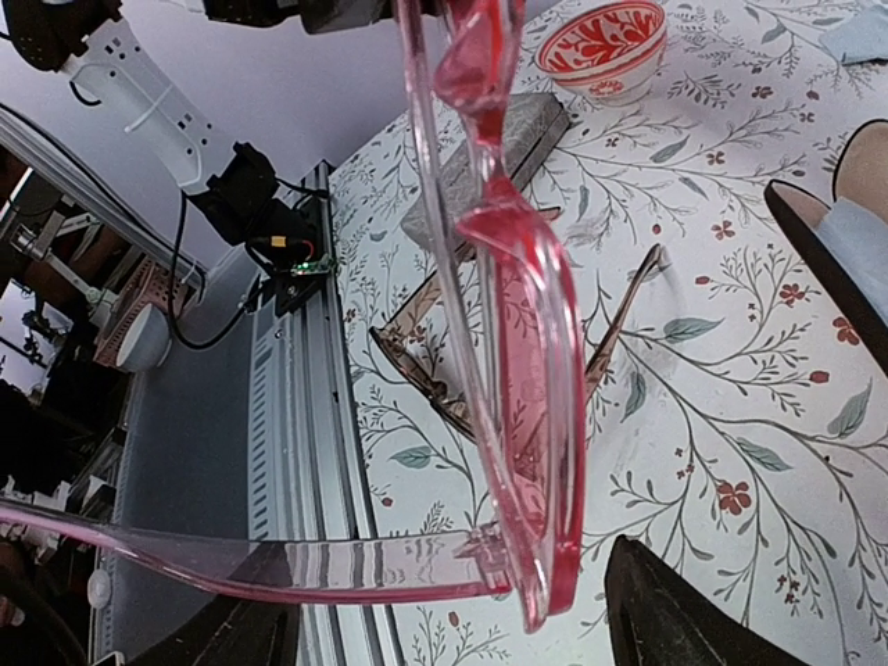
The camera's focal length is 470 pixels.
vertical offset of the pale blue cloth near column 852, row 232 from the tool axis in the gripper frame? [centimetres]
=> In gripper coordinates, the vertical correction needed to align with the pale blue cloth near column 852, row 232 is 5.9 centimetres up.
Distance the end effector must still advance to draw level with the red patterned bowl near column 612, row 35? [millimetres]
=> Approx. 356 millimetres.
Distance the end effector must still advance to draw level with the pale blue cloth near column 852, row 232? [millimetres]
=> Approx. 105 millimetres.
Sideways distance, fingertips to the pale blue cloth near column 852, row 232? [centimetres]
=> Approximately 19.3 centimetres right.
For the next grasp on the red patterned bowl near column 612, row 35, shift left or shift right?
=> My answer: right.
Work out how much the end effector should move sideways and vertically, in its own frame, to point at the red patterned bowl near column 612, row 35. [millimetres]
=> It's 146 millimetres right and 175 millimetres up in the gripper's frame.
